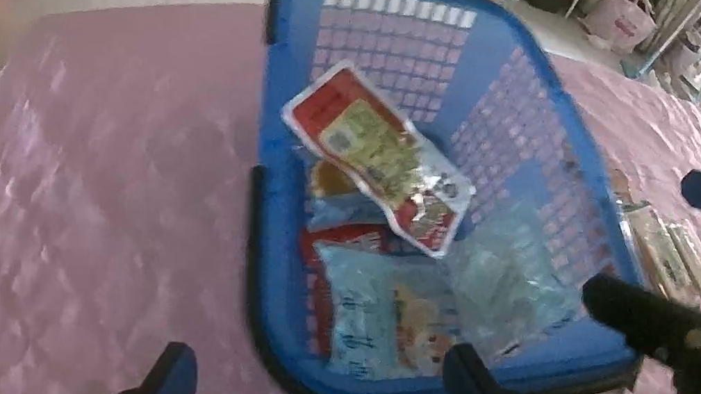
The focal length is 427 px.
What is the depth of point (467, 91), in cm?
30.2
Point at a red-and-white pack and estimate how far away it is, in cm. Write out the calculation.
Pixel: (374, 151)
Endpoints: (308, 85), (458, 228)
Apparent size = sqrt((458 - 308)^2 + (228 - 85)^2) = 207 px
Real size: about 14.1 cm
Distance from the camera = focal length * real size / apparent size = 427 * 14.1 / 207 = 29.1 cm
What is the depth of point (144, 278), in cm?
25.4
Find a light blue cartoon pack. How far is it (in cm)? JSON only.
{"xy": [374, 318], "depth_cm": 22.0}
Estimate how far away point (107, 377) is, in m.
0.220
